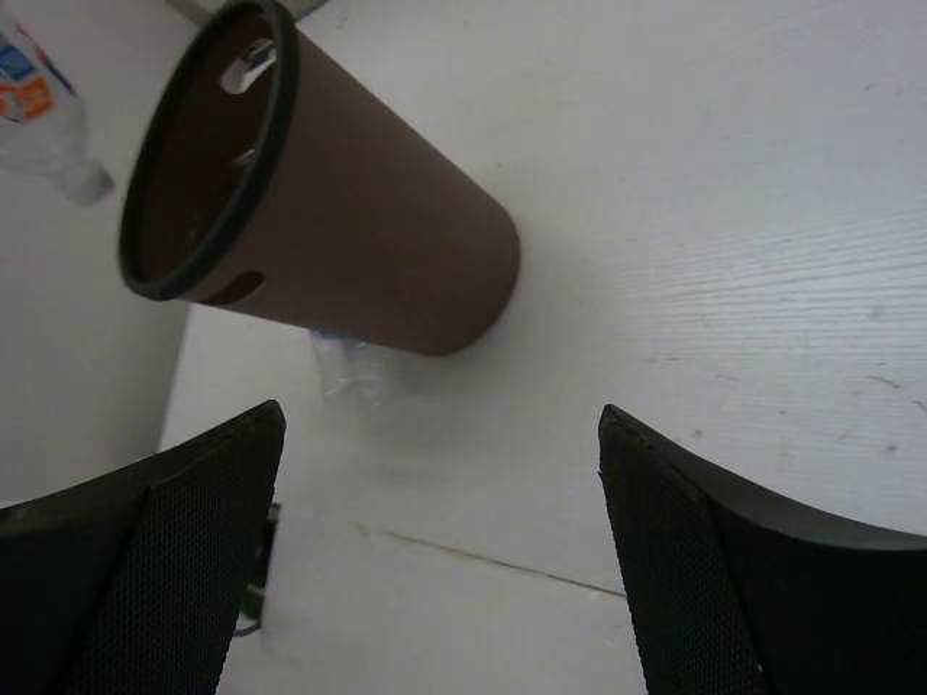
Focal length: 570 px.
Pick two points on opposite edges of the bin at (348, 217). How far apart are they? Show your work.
True size: about 27.3 cm
Edges: (146, 136), (503, 208)
Apparent size = sqrt((503 - 146)^2 + (208 - 136)^2) = 364 px
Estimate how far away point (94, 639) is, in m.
0.075
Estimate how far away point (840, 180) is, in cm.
33.8
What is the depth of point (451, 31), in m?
0.613
